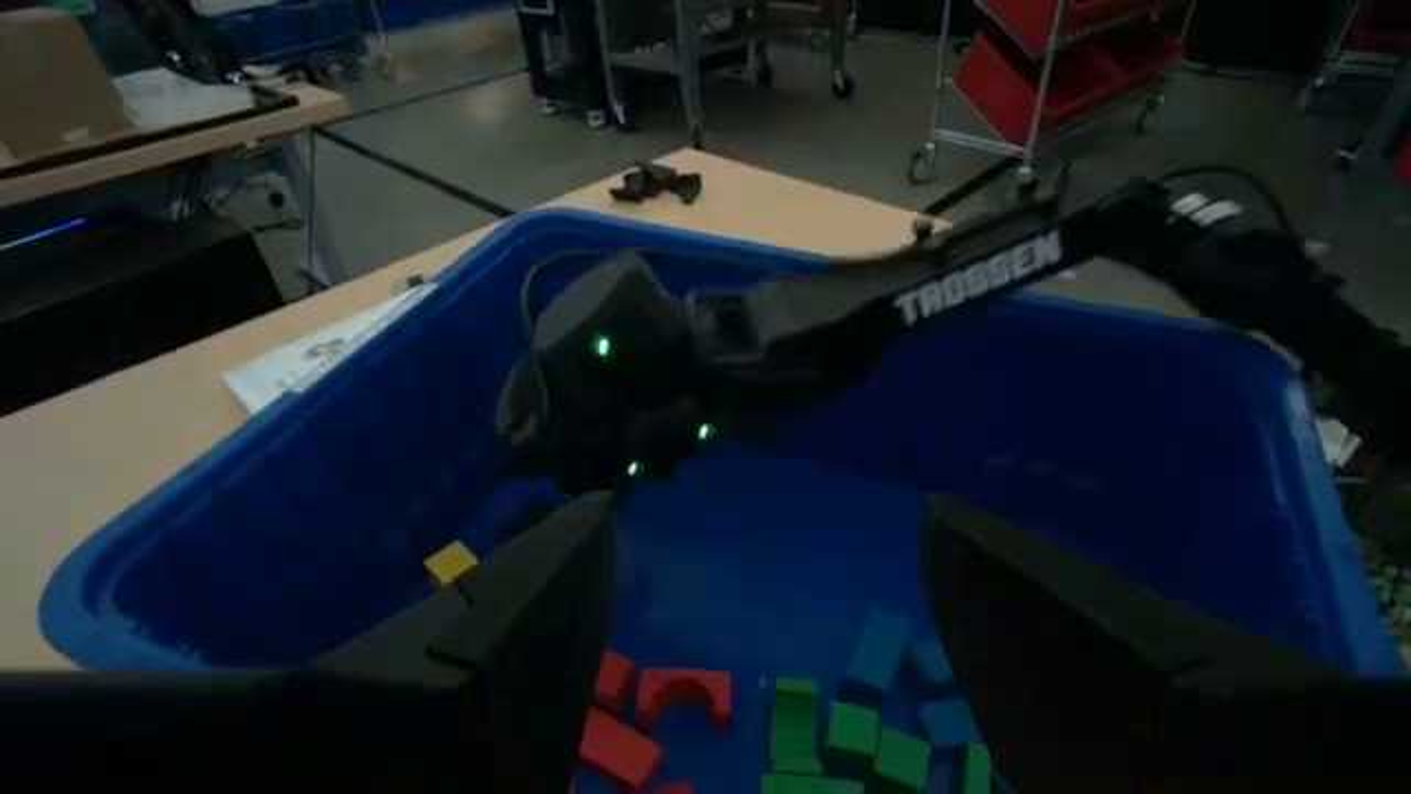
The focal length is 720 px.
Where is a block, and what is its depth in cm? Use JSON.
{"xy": [673, 687], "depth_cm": 47.4}
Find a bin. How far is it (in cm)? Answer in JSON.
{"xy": [1110, 422], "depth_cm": 50.6}
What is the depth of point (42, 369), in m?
1.413
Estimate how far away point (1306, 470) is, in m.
0.381
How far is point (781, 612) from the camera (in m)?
0.539
